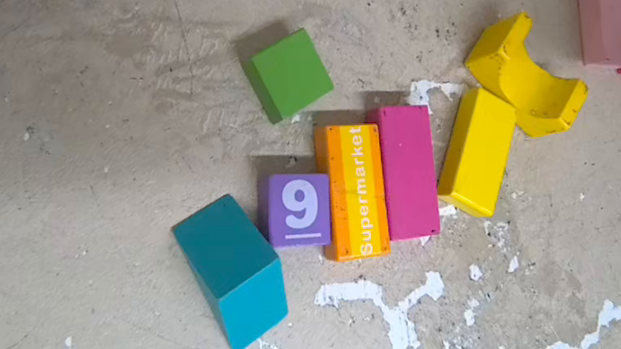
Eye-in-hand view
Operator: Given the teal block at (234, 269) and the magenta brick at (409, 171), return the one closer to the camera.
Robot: The teal block is nearer.
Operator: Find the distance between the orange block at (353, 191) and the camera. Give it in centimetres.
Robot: Depth: 25.5 centimetres.
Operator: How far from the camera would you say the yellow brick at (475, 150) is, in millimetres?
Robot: Maybe 287 millimetres.
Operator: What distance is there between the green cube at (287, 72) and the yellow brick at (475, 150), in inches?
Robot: That's roughly 4.2 inches.
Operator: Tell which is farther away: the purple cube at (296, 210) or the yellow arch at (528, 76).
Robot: The yellow arch, it's more distant.
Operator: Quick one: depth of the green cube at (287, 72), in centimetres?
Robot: It's 24.8 centimetres away.
